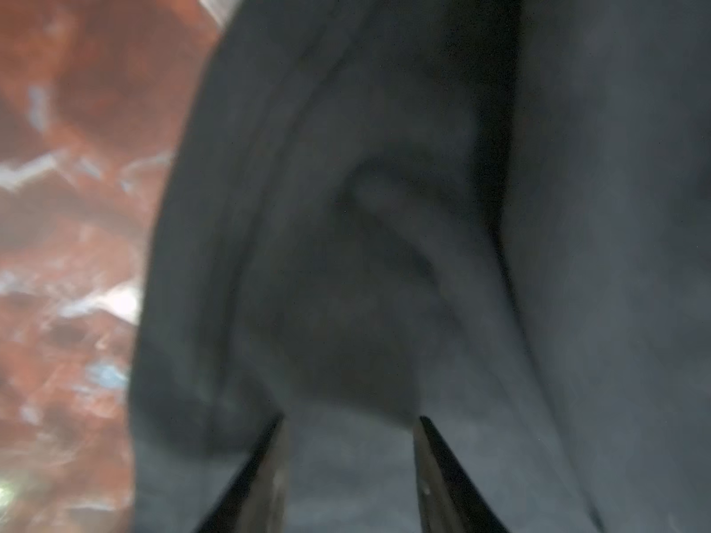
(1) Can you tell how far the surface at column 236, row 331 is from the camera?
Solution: approximately 8.5 cm
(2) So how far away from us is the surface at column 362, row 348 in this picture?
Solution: approximately 9.0 cm
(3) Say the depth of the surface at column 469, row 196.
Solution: approximately 8.0 cm
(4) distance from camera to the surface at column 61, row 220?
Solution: approximately 7.1 cm
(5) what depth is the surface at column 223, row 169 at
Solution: approximately 7.2 cm
